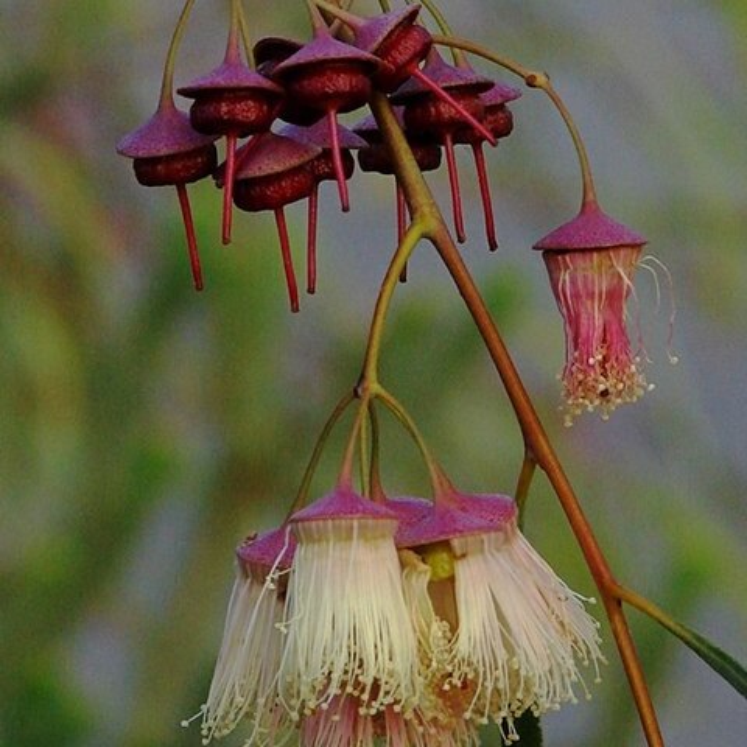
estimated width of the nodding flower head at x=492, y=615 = 2 centimeters
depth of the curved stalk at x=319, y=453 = 31 centimeters
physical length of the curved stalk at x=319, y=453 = 2 centimeters
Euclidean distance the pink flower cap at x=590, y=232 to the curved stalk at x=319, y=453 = 5 centimeters
